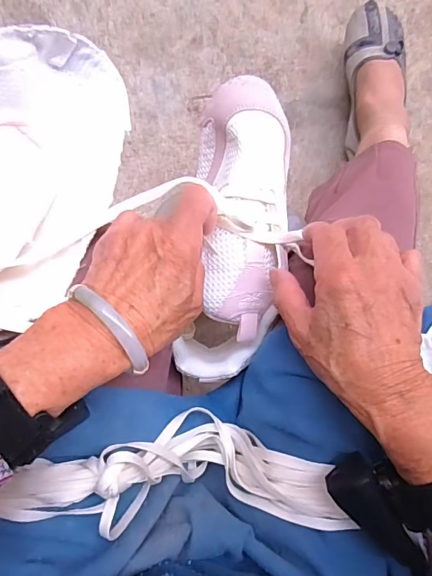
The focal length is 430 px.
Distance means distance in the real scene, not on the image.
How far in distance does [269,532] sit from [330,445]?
8.5 centimetres

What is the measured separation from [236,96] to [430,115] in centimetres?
52.3

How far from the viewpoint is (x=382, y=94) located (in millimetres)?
591

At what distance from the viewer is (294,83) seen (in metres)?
0.70

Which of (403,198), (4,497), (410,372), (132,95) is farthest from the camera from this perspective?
(132,95)

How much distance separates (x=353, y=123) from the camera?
63.9cm

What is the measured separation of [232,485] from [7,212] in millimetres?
275

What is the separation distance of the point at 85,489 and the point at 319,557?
16.7cm

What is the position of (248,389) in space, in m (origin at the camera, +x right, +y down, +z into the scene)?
(0.027, 0.087, 0.361)

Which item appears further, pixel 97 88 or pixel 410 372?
pixel 97 88

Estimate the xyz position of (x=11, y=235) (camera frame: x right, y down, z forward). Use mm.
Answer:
(-154, -39, 325)

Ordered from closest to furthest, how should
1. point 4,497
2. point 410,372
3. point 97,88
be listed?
point 410,372 → point 4,497 → point 97,88

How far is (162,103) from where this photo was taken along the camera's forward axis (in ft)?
2.25

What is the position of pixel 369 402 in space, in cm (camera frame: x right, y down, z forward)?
(8.9, 6.7, 24.4)

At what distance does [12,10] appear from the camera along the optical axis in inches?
27.38

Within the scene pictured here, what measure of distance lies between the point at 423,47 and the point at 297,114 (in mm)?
235

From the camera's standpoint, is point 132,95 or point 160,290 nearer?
point 160,290

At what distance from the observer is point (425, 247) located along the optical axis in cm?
70.4

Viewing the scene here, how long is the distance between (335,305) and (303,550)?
179mm

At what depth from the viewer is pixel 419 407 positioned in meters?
0.24

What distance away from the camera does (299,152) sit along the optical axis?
692 mm

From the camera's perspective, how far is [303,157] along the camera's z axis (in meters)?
0.69
